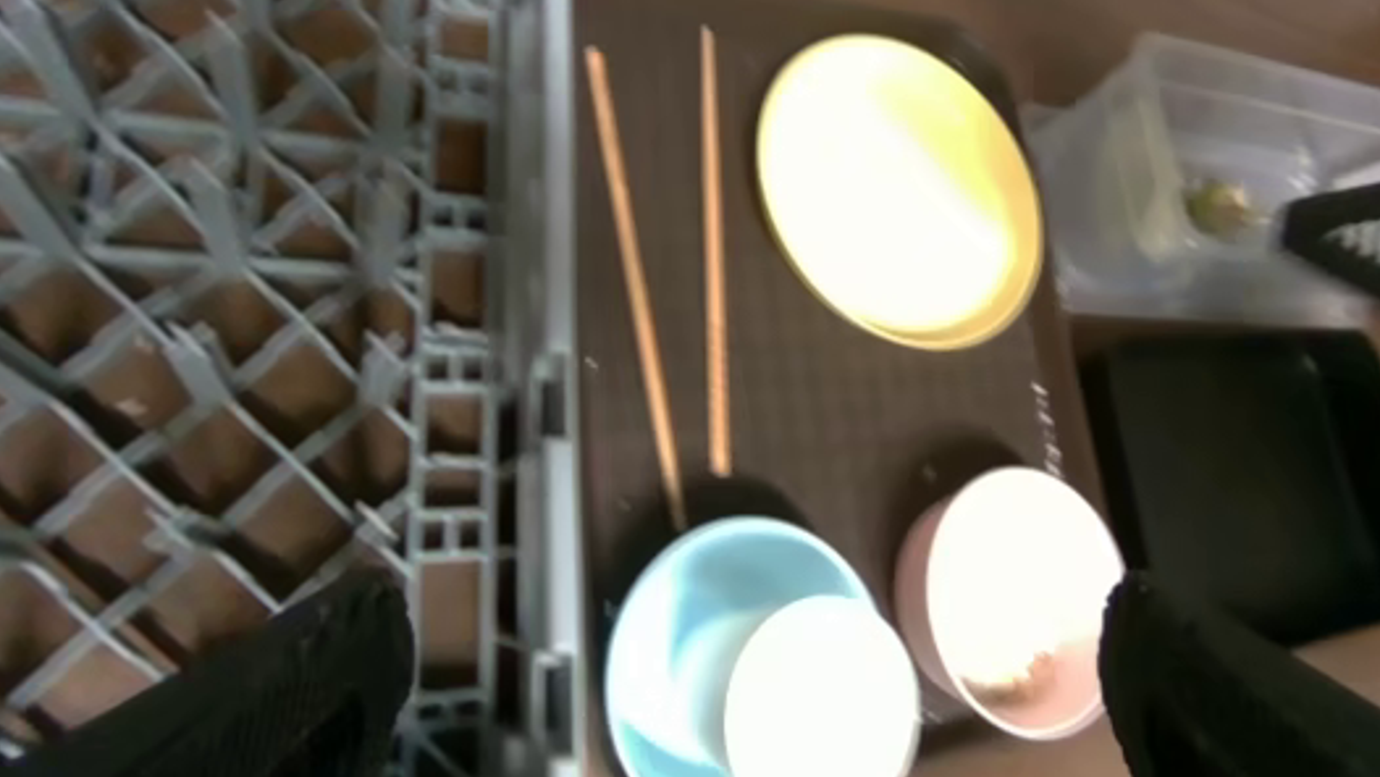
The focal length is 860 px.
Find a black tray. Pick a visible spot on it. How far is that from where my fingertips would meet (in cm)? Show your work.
Where the fingertips would meet: pixel (737, 618), depth: about 9.5 cm
Black tray: pixel (1268, 510), depth: about 55.4 cm
Forward = object depth - fingertip depth = 55.4 - 9.5 = 45.9 cm
Right of the fingertips: about 34.3 cm
Down from the fingertips: about 9.4 cm
Straight-line distance = sqrt(forward^2 + right^2 + down^2) = sqrt(45.9^2 + 34.3^2 + 9.4^2) = 58.1 cm
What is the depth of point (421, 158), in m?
0.37
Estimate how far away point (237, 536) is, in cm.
31.1
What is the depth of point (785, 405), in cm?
42.3
